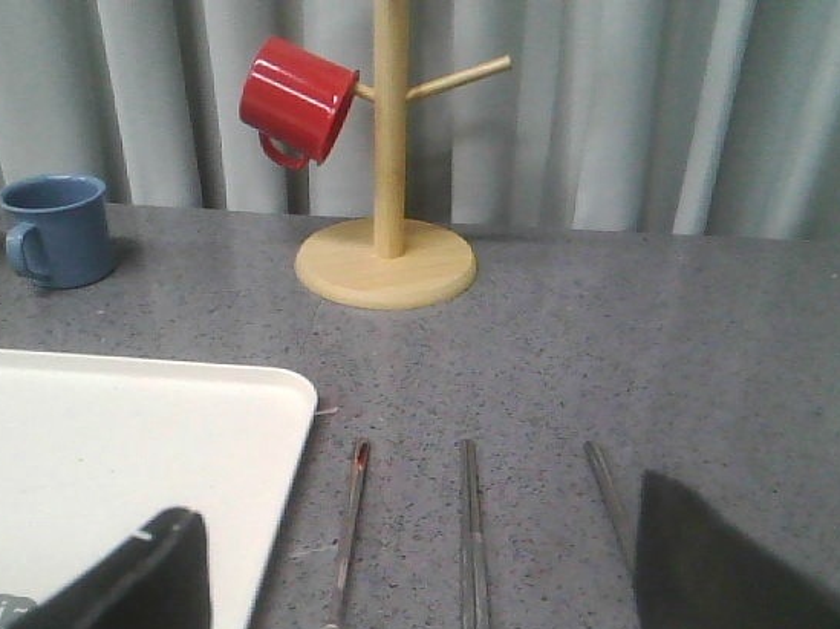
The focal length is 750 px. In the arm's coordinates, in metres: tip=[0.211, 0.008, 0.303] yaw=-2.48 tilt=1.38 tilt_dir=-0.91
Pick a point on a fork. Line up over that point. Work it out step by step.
Fork: at (337, 611)
Spot straight below the gripper: below the picture
Offset right in the picture: about -0.044 m
Offset up in the picture: about 0.143 m
Picture right, in the arm's axes = (cos(yaw), sin(yaw)) = (cos(-2.48), sin(-2.48)) = (-0.789, -0.614)
Picture up, in the arm's axes = (-sin(yaw), cos(yaw)) = (0.614, -0.789)
Move = offset right * picture right + offset up * picture up = -0.044 * (-0.789, -0.614) + 0.143 * (0.614, -0.789) = (0.123, -0.086) m
Target = tip + move = (0.211, 0.008) + (0.123, -0.086) = (0.334, -0.078) m
Distance to move = sqrt(0.123^2 + (-0.086)^2) = 0.150 m
Lined up to begin with (within 0.02 m)? 0.150 >= 0.02, so no
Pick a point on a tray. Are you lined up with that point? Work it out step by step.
Tray: at (98, 446)
Spot straight below the gripper: below the picture
Offset right in the picture: about -0.186 m
Offset up in the picture: about 0.251 m
Picture right, in the arm's axes = (cos(yaw), sin(yaw)) = (cos(-2.48), sin(-2.48)) = (-0.789, -0.614)
Picture up, in the arm's axes = (-sin(yaw), cos(yaw)) = (0.614, -0.789)
Move = offset right * picture right + offset up * picture up = -0.186 * (-0.789, -0.614) + 0.251 * (0.614, -0.789) = (0.301, -0.084) m
Target = tip + move = (0.211, 0.008) + (0.301, -0.084) = (0.512, -0.076) m
Distance to move = sqrt(0.301^2 + (-0.084)^2) = 0.313 m
Lined up (within 0.02 m)? 0.313 >= 0.02, so no
